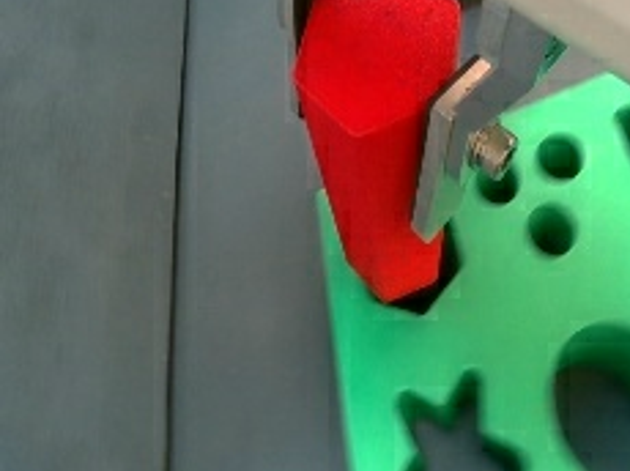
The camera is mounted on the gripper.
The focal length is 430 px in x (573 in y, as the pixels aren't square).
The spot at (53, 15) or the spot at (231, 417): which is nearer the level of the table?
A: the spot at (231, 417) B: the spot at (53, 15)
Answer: A
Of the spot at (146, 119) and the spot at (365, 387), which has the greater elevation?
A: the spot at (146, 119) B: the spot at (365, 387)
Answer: B
